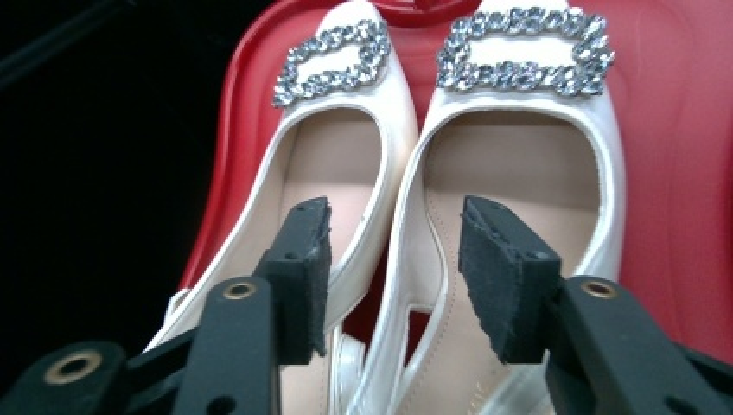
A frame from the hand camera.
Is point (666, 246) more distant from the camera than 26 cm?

No

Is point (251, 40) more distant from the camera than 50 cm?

No

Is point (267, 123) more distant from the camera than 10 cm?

Yes

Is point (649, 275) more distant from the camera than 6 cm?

Yes

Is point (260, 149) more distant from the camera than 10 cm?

Yes

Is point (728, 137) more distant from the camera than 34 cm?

No

